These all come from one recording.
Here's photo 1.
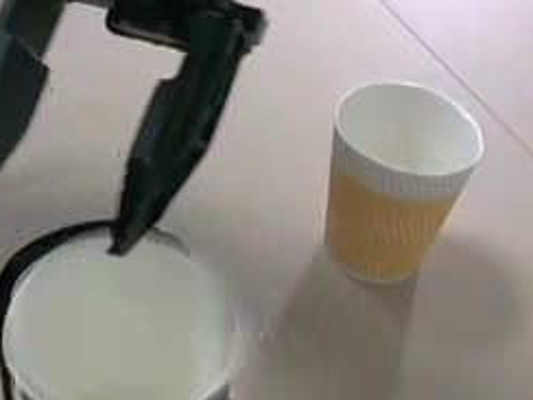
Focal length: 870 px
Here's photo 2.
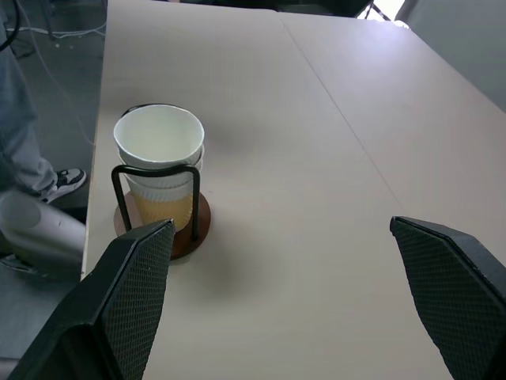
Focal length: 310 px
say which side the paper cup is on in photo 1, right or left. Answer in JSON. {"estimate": "right"}
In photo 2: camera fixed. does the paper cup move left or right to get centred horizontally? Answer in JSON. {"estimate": "right"}
